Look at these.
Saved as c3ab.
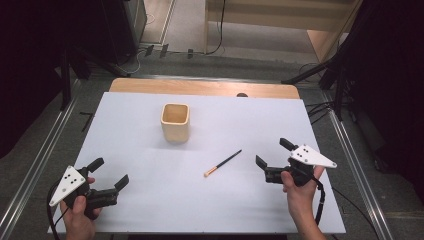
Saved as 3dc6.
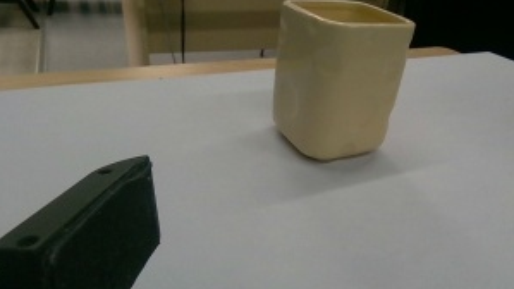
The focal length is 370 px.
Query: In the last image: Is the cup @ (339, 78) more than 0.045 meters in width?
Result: Yes.
